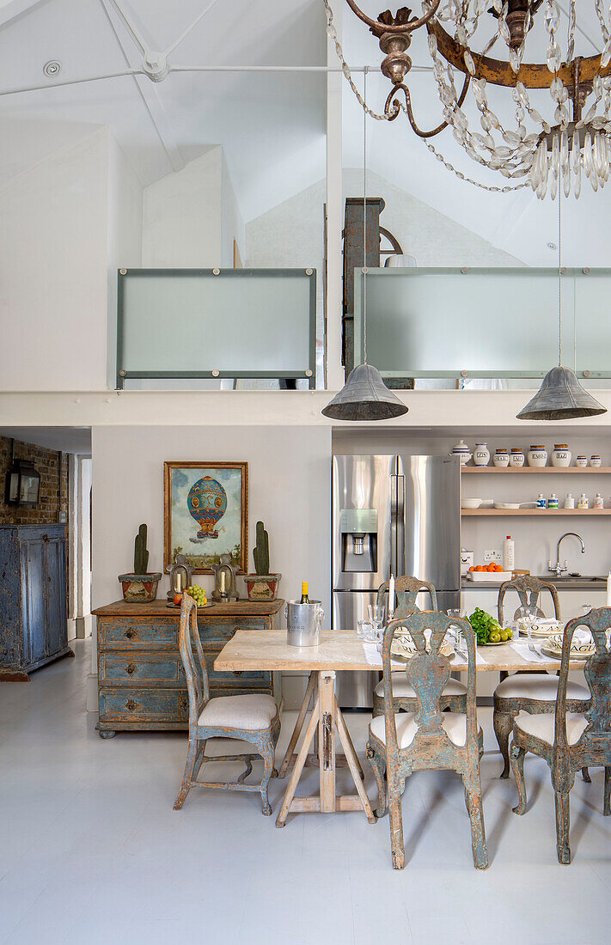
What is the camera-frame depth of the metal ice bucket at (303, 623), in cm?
342.8
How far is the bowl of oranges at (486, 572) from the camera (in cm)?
529.7
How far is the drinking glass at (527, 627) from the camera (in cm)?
374.0
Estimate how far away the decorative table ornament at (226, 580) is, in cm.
484.0
